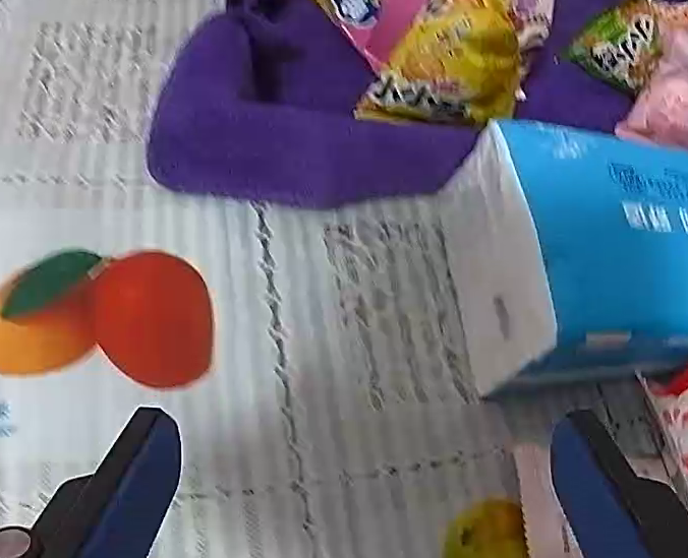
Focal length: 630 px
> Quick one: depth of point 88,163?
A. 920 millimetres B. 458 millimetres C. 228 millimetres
C
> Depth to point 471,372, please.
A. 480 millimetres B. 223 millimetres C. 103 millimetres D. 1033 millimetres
B
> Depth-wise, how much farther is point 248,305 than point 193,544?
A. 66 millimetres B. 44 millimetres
B
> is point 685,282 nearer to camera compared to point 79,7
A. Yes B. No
A
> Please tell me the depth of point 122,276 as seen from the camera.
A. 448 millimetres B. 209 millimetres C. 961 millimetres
B
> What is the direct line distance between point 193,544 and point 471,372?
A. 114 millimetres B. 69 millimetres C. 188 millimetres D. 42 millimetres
A
